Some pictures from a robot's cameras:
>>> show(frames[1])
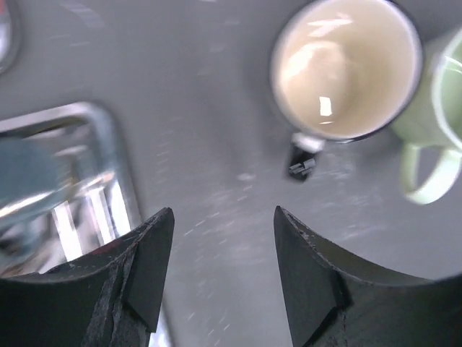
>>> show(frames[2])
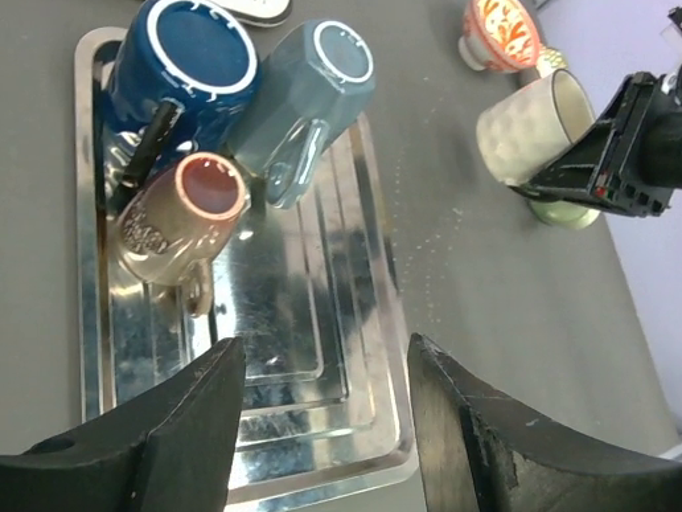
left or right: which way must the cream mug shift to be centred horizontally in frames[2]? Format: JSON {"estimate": "right"}
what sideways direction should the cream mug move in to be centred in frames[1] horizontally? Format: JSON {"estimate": "left"}
